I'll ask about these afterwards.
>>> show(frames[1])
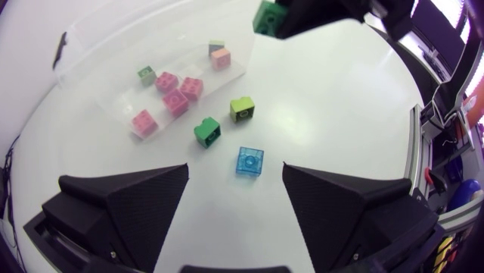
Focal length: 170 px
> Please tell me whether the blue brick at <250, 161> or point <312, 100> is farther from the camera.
point <312, 100>
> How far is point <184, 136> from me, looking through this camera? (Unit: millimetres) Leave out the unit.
250
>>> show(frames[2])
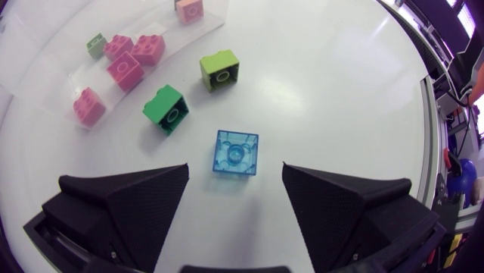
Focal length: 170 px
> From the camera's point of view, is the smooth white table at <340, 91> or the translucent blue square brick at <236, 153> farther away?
smooth white table
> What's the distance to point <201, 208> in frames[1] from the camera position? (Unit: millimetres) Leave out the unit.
201
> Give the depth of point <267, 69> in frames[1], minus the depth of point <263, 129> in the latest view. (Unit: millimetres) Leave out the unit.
169
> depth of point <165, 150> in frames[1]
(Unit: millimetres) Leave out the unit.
238
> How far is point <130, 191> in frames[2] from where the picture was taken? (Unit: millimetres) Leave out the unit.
46
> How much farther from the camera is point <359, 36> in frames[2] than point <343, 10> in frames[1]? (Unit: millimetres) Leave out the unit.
153
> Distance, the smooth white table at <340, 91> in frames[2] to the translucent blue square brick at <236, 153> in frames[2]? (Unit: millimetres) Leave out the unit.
154
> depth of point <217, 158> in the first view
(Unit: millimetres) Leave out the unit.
236
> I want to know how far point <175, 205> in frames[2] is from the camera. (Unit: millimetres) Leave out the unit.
80
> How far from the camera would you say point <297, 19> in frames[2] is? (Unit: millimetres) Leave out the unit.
229
